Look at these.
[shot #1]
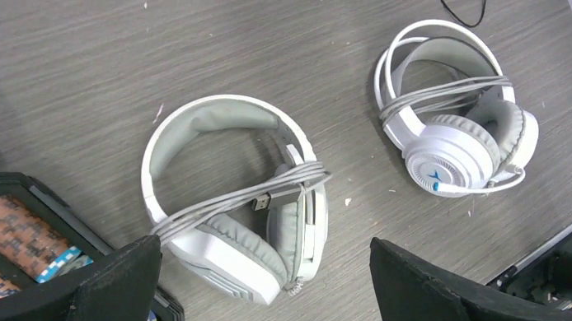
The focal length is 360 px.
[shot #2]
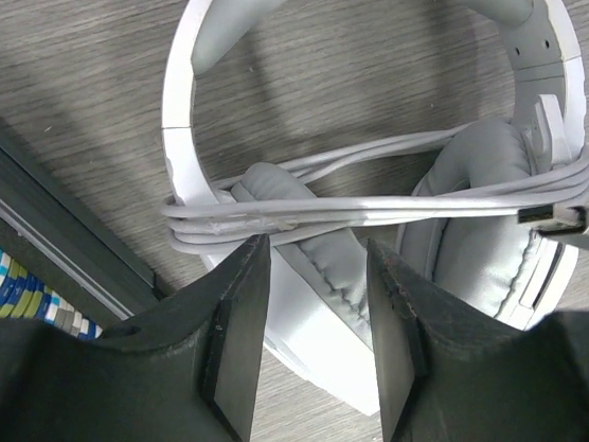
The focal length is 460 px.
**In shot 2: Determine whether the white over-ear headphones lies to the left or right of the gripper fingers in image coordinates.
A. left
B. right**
B.

